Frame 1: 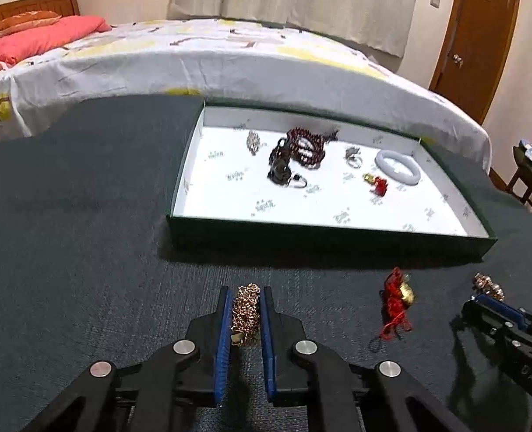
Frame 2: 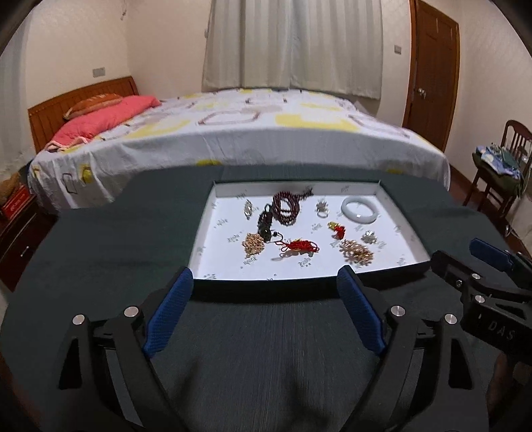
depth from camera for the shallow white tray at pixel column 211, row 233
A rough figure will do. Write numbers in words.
thirty centimetres
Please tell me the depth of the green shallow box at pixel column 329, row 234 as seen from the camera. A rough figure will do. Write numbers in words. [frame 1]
eighteen centimetres
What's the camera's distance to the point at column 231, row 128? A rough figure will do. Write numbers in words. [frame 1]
thirty-three centimetres
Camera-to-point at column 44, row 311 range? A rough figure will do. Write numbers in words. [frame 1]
thirteen centimetres
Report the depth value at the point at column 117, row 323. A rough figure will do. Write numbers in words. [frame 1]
fourteen centimetres
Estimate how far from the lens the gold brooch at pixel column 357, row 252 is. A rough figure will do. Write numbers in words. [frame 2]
twenty-seven centimetres
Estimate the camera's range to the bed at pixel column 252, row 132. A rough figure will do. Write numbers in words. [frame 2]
fifty-three centimetres
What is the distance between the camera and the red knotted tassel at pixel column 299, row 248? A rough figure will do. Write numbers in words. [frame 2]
twenty-eight centimetres
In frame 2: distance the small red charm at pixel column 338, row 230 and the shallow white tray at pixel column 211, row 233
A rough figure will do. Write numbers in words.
nineteen centimetres
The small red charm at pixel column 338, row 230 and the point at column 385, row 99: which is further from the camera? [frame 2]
the point at column 385, row 99
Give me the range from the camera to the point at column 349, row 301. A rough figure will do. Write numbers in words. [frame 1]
eighteen centimetres
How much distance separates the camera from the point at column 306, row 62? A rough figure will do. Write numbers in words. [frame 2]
one hundred thirty-nine centimetres
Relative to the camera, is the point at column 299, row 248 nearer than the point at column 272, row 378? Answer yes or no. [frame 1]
no
